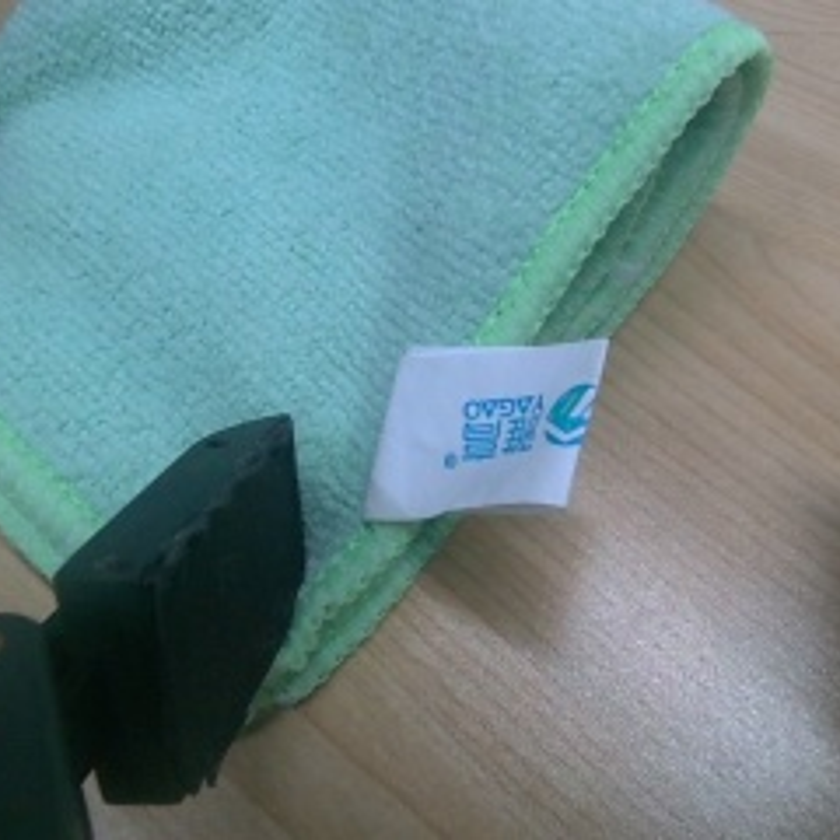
The estimated width of the white tag is 2 centimetres.
Along the camera's viewing axis, the white tag is 8 centimetres out.
